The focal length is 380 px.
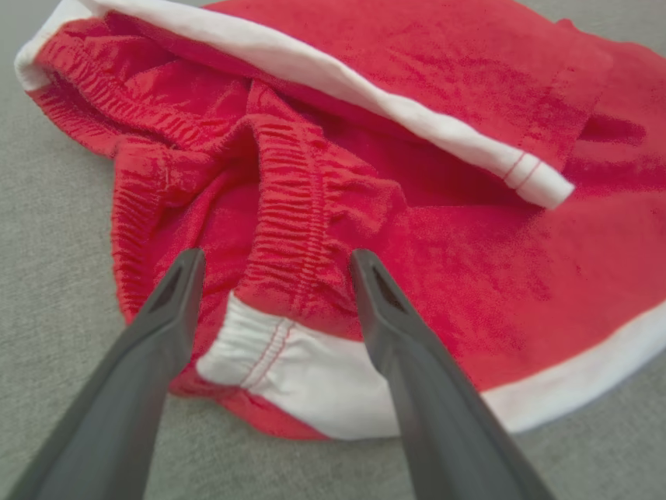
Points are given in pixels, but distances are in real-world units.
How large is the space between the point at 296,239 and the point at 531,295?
0.291 feet

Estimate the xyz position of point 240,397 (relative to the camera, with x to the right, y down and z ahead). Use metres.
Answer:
(-0.026, 0.042, 0.107)

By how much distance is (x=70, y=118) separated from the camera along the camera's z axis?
0.160 metres

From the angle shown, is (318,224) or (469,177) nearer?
(318,224)

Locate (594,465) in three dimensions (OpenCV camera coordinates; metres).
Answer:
(0.077, 0.063, 0.120)

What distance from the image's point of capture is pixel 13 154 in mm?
176

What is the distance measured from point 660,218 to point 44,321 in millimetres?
238

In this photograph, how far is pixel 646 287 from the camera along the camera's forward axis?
146 millimetres

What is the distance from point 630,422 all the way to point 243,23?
20.1cm

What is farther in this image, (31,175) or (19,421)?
(31,175)

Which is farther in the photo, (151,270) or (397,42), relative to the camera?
(397,42)

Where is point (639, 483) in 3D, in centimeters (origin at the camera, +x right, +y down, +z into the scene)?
(8.9, 6.8, 11.9)

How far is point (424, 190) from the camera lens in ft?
0.527

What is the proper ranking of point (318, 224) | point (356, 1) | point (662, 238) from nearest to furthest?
point (318, 224) → point (662, 238) → point (356, 1)

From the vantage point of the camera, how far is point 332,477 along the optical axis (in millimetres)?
111

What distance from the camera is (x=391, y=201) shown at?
12.4 cm

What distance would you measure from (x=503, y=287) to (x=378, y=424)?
0.217ft

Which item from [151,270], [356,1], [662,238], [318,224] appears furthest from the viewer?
[356,1]

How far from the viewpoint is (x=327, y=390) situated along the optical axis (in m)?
0.106

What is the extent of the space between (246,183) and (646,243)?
0.511ft

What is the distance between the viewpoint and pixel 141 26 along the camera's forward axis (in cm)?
16.7

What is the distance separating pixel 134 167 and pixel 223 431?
0.305 ft

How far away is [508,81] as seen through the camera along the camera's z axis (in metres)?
0.163
